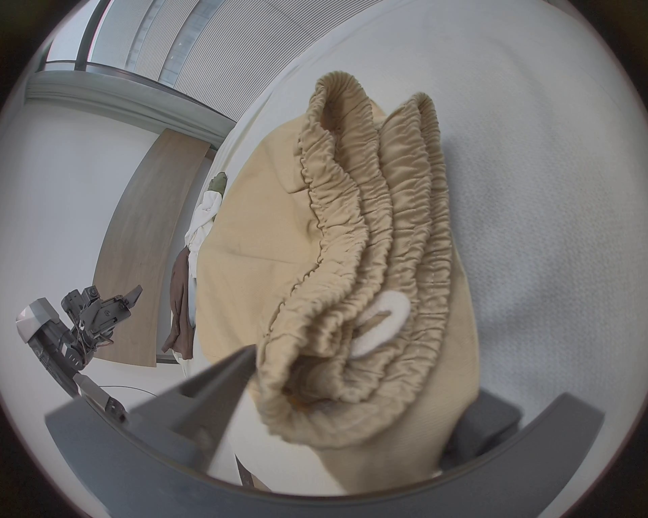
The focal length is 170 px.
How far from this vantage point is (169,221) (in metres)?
0.791

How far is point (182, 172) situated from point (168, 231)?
426mm

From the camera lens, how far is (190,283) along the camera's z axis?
39.2 cm

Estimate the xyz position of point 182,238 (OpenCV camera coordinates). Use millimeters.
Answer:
(-827, -128, 849)

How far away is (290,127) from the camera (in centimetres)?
12.0

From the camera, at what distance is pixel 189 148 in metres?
0.918

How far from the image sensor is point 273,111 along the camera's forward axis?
32.8 cm

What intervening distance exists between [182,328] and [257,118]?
2.127ft

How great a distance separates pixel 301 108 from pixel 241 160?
0.804 feet

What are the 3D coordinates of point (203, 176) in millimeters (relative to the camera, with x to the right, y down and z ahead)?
(-859, -595, 1028)

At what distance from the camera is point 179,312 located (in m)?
0.391

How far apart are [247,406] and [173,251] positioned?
3.337ft

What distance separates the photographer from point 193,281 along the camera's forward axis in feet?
1.290

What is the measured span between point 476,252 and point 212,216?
1.606 ft

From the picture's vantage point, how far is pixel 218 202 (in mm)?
405

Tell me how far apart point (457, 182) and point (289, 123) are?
135 millimetres

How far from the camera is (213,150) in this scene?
1.072 metres

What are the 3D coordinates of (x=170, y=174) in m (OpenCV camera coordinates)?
(-0.968, -0.544, 0.816)
